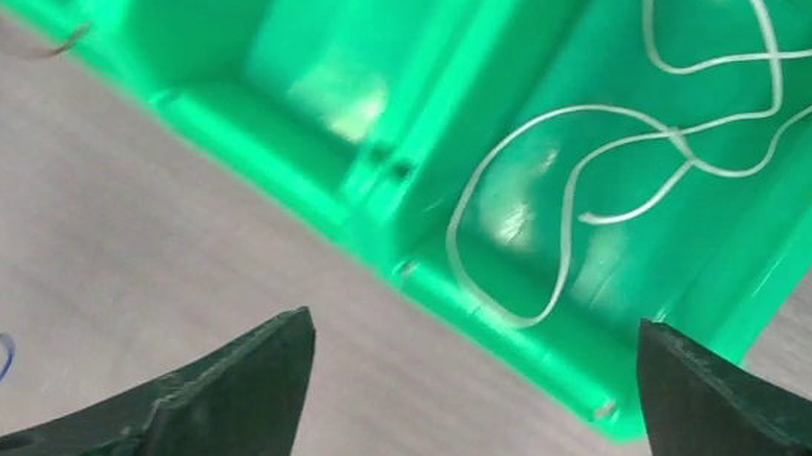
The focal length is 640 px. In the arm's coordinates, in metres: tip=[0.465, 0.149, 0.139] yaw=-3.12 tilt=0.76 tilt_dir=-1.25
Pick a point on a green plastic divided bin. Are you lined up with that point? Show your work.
Green plastic divided bin: pixel (343, 33)
Going straight down, the gripper lands at: (559, 250)
Gap right in the picture ~ -0.097 m
Gap up in the picture ~ 0.092 m
Picture right, in the arm's axes = (cos(yaw), sin(yaw)) = (cos(-3.12), sin(-3.12)) = (-1.000, -0.022)
Picture up, in the arm's axes = (-sin(yaw), cos(yaw)) = (0.022, -1.000)
Move = gap right * picture right + gap up * picture up = -0.097 * (-1.000, -0.022) + 0.092 * (0.022, -1.000) = (0.099, -0.090) m
Goal = tip + move = (0.465, 0.149) + (0.099, -0.090) = (0.564, 0.059) m
Length of the move = sqrt(0.099**2 + (-0.090)**2) = 0.134 m
Lined up (within 0.02 m)? 0.134 >= 0.02, so no
